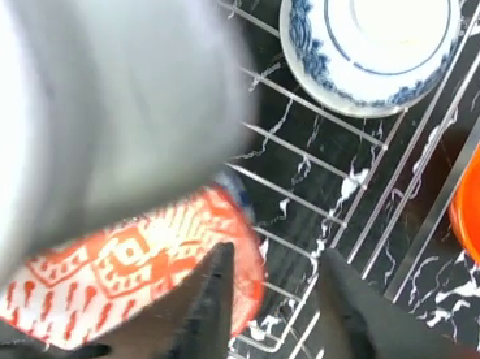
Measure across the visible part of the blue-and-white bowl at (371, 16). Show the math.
Actual size: about 10.9 cm
Edges: (280, 24), (459, 24)
Apparent size = 459 - 280 = 179 px
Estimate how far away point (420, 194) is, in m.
0.38
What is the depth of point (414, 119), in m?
0.37
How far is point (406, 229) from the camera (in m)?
0.38
